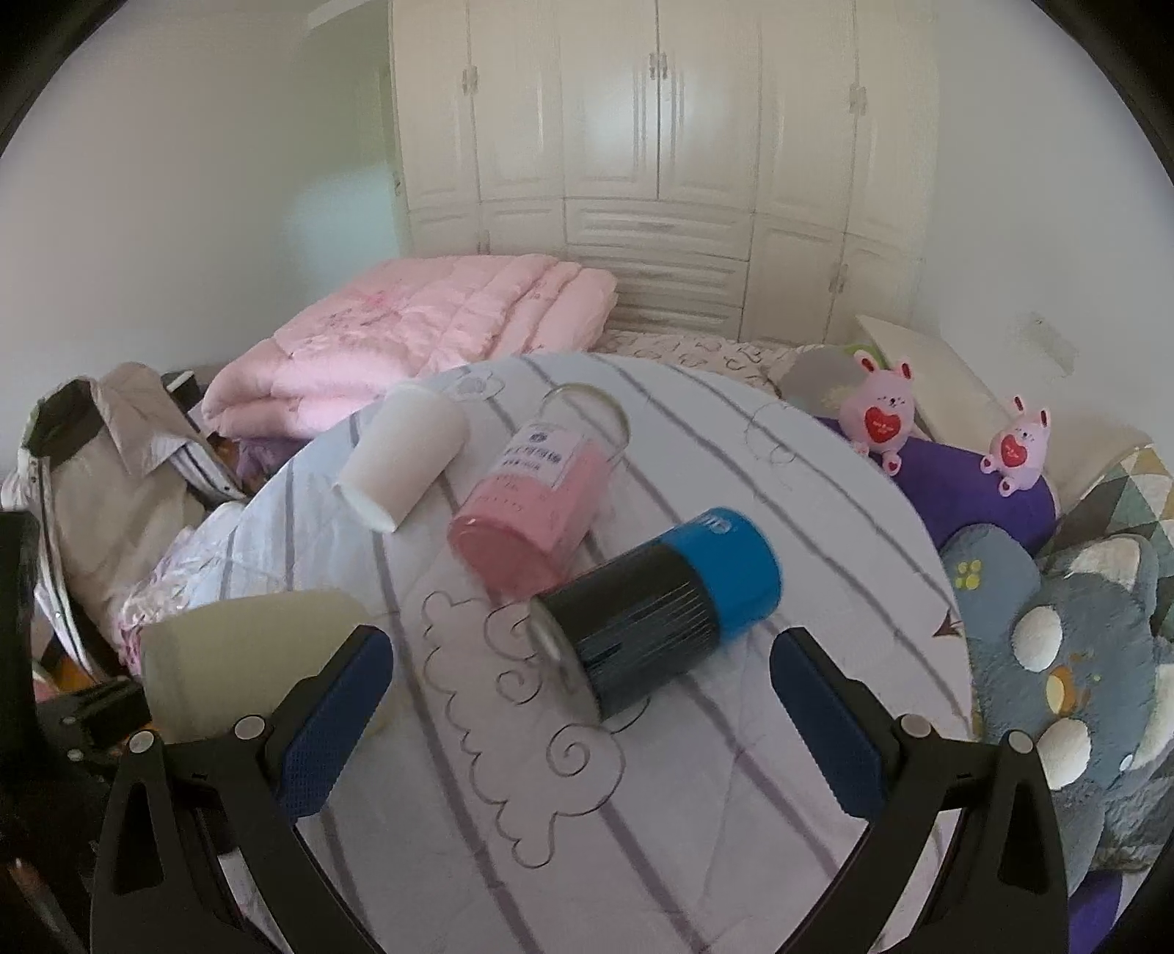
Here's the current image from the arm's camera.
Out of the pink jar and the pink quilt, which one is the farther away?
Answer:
the pink quilt
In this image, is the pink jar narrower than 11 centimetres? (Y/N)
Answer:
Y
